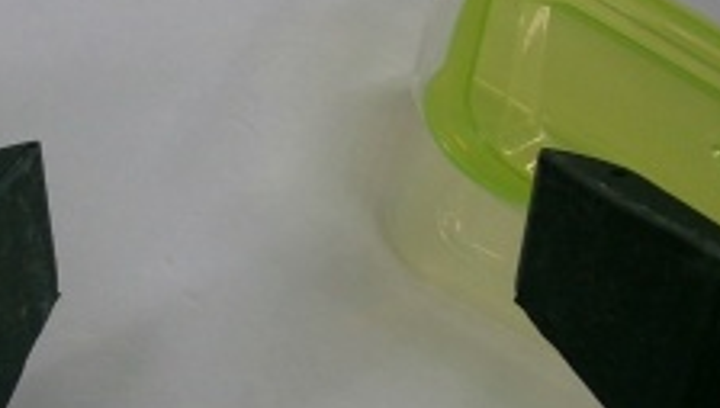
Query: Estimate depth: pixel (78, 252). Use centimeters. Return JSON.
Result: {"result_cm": 14.0}
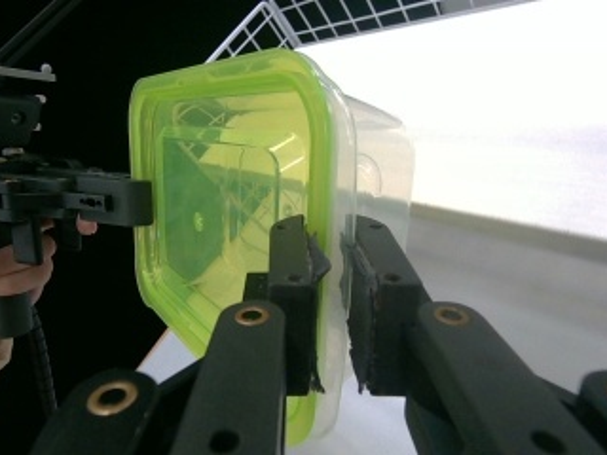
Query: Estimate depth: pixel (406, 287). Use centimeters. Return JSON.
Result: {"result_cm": 7.3}
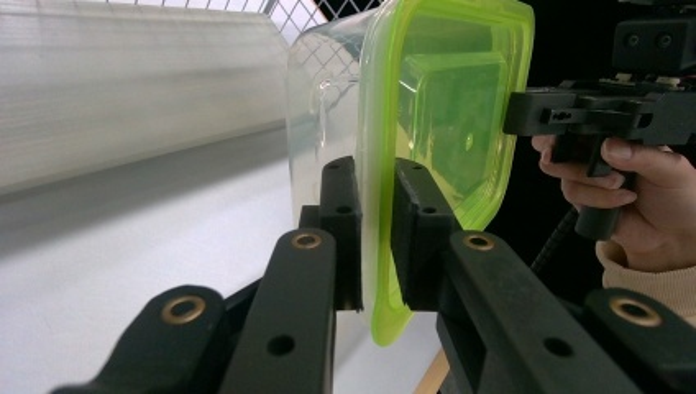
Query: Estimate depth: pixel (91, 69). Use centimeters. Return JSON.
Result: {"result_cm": 27.9}
